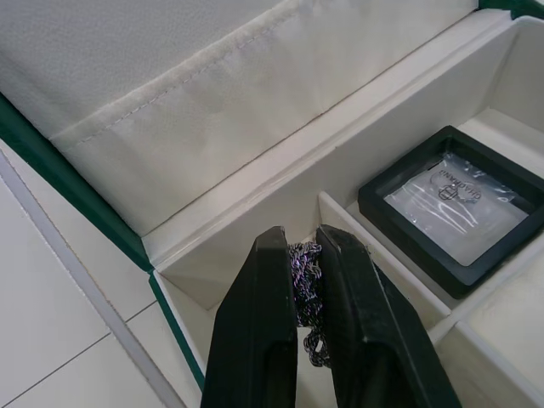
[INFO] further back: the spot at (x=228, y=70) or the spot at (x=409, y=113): The spot at (x=409, y=113).
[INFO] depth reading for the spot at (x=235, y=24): 0.125 metres.
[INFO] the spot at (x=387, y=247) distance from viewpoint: 0.169 metres.
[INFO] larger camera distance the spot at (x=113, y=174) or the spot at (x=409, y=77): The spot at (x=409, y=77).
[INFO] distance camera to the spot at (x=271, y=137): 0.157 metres.
